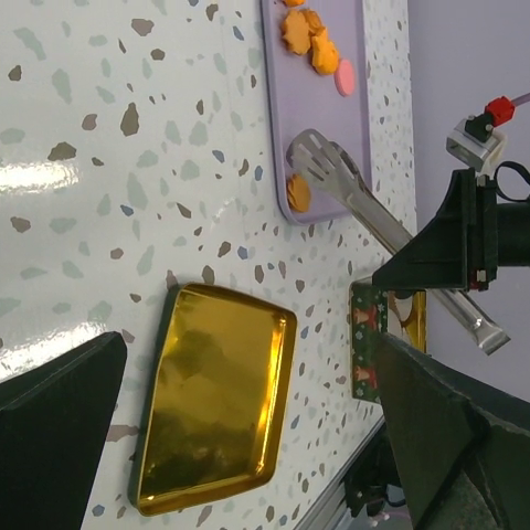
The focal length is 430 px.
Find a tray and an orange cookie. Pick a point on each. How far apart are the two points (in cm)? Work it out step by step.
Tray: pixel (215, 413), depth ≈ 38.4 cm
Orange cookie: pixel (294, 27), depth ≈ 43.6 cm
Difference in the image plane ≈ 38.3 cm
Depth difference = 43.6 - 38.4 = 5.2 cm
Straight-line distance = √(difference in the image plane² + depth difference²) = √(38.3² + 5.2²) = 38.7 cm
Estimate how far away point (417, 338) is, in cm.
71.9
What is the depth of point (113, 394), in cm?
13.6
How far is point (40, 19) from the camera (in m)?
0.251
